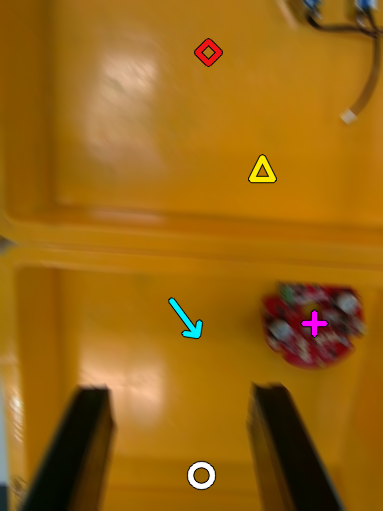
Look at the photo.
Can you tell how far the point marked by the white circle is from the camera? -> approx. 13.4 inches
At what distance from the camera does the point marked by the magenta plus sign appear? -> approx. 11.4 inches
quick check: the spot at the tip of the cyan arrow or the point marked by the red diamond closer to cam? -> the point marked by the red diamond
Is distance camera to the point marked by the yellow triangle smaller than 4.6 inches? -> no
